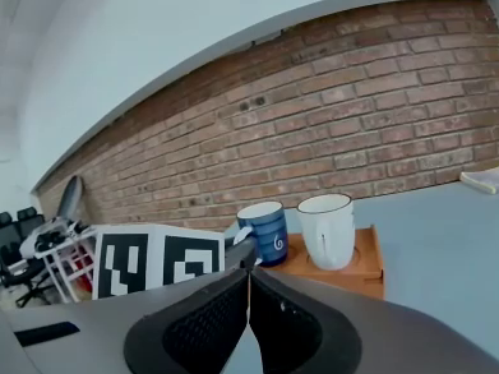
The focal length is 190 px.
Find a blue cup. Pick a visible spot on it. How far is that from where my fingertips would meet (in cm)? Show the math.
Where the fingertips would meet: at (235, 270), depth ≈ 10.7 cm
Blue cup: at (260, 220), depth ≈ 27.9 cm
Ahead = object depth − fingertip depth = 27.9 − 10.7 = 17.2 cm
Right of the fingertips ≈ 2.7 cm
Down from the fingertips ≈ 0.7 cm
Distance = √(ahead² + right² + down²) = √(17.2² + 2.7² + 0.7²) = 17.4 cm
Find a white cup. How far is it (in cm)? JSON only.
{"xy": [326, 216], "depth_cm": 22.4}
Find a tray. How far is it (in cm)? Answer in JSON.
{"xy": [363, 277], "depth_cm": 20.9}
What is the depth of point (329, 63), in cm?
58.4
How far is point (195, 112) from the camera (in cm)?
82.9
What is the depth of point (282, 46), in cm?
63.0
